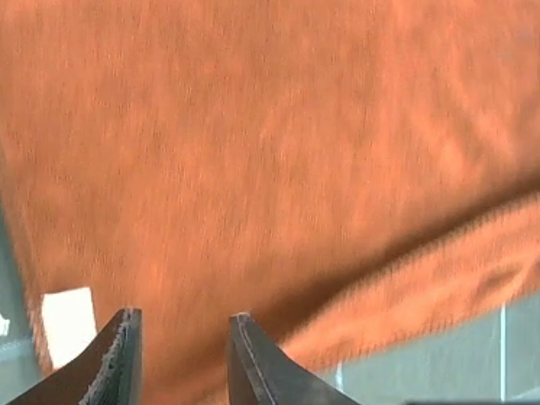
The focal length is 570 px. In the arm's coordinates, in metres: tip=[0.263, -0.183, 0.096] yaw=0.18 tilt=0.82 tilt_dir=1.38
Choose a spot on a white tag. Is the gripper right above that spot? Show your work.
White tag: at (68, 317)
Going straight down, the gripper lands at: (111, 279)
Gap right in the picture ≈ -0.018 m
Gap up in the picture ≈ -0.013 m
Picture right, in the arm's axes = (cos(yaw), sin(yaw)) = (cos(0.18), sin(0.18)) = (0.984, 0.179)
Picture up, in the arm's axes = (-sin(yaw), cos(yaw)) = (-0.179, 0.984)
Move = gap right · picture right + gap up · picture up = -0.018 · (0.984, 0.179) + (-0.013) · (-0.179, 0.984) = (-0.015, -0.016) m
New position = tip + move = (0.263, -0.183) + (-0.015, -0.016) = (0.248, -0.199) m
Length of the move = √((-0.015)² + (-0.016)²) = 0.022 m
Lined up (within 0.02 m)? 0.022 ≥ 0.02, so no
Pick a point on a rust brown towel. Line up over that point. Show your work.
Rust brown towel: at (297, 117)
Going straight down, the gripper lands at: (111, 279)
Gap right in the picture ≈ 0.082 m
Gap up in the picture ≈ 0.066 m
Picture right, in the arm's axes = (cos(yaw), sin(yaw)) = (cos(0.18), sin(0.18)) = (0.984, 0.179)
Picture up, in the arm's axes = (-sin(yaw), cos(yaw)) = (-0.179, 0.984)
Move = gap right · picture right + gap up · picture up = 0.082 · (0.984, 0.179) + 0.066 · (-0.179, 0.984) = (0.069, 0.080) m
New position = tip + move = (0.263, -0.183) + (0.069, 0.080) = (0.332, -0.103) m
Length of the move = √(0.069² + 0.080²) = 0.106 m
Lined up before the move (within 0.02 m)? 0.106 ≥ 0.02, so no
